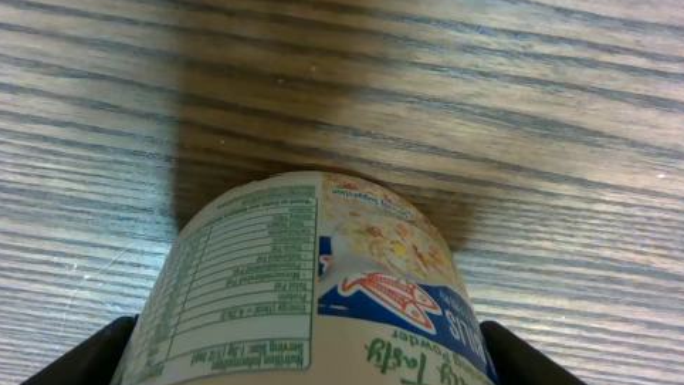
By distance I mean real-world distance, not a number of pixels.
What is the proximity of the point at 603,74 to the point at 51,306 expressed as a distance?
0.14 metres

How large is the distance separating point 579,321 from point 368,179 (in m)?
0.07

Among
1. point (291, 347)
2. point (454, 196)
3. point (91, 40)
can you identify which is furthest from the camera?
point (454, 196)

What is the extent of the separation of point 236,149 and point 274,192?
1.3cm

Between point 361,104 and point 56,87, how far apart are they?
0.06 meters

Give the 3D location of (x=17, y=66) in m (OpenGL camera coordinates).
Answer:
(-0.062, 0.024, -0.083)

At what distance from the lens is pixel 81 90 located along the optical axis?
0.09m

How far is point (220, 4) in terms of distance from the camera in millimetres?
79

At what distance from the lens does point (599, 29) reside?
0.276 ft

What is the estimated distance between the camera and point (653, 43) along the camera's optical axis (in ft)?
0.28

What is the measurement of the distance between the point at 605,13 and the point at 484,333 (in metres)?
0.06

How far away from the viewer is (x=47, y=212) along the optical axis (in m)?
0.10

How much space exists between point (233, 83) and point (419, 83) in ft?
0.12

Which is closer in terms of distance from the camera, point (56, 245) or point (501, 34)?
point (501, 34)

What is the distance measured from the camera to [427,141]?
0.312 feet

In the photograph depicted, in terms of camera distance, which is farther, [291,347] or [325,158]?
[325,158]

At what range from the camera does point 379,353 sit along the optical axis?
62mm

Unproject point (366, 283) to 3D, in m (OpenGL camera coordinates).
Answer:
(0.004, -0.014, -0.072)

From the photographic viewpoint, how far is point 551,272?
0.380 ft

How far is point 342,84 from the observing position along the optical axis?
88mm

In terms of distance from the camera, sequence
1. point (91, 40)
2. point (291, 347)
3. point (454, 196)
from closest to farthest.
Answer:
1. point (291, 347)
2. point (91, 40)
3. point (454, 196)

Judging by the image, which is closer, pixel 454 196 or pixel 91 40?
pixel 91 40

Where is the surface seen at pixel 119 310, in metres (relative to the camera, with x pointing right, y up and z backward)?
(-0.059, -0.031, -0.119)
